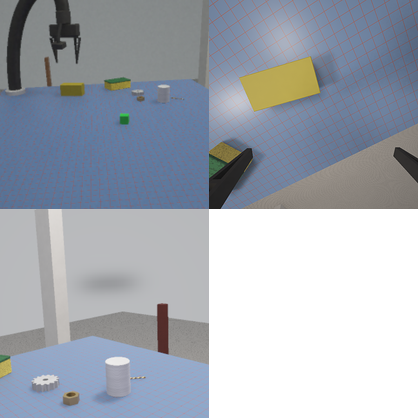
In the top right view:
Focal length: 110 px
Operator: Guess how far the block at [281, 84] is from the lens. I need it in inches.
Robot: roughly 5.9 in
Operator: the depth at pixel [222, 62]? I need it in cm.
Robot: roughly 18.6 cm
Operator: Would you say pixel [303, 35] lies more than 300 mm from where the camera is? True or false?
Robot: false
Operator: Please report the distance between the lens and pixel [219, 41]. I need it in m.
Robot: roughly 0.178 m
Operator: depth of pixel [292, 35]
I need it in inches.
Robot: roughly 7.1 in
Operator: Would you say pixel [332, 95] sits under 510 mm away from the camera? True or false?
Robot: true
